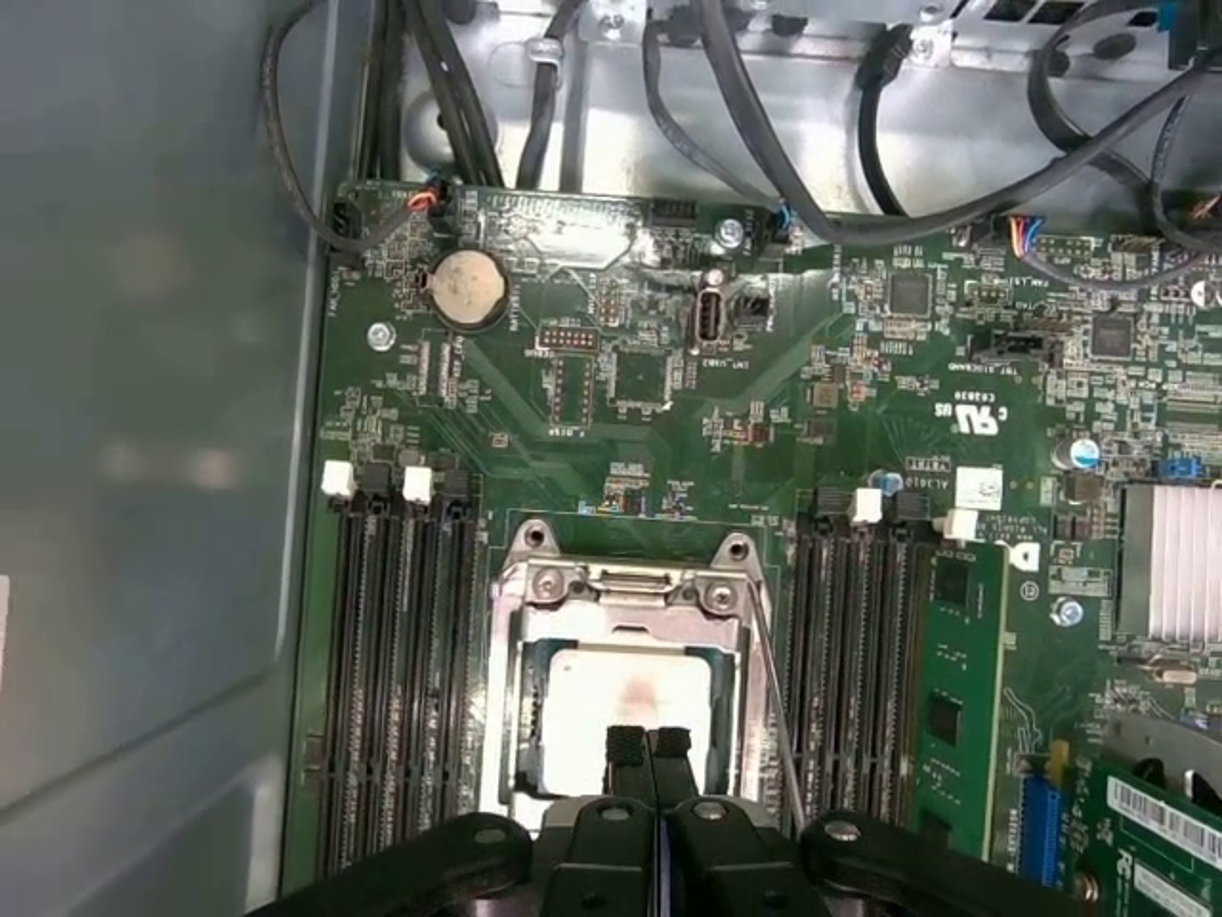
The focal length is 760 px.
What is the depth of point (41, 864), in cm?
11.6
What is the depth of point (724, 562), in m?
0.21
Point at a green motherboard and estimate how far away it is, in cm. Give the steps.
Position in the image: (923, 421)
Edges: (308, 538), (1123, 538)
Span in the image = 1123 - 308 = 815 px
Physical span ≈ 22.6 cm
Depth = focal length * physical span / span in the image = 760 * 22.6 / 815 = 21.1 cm
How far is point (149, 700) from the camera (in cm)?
14.3
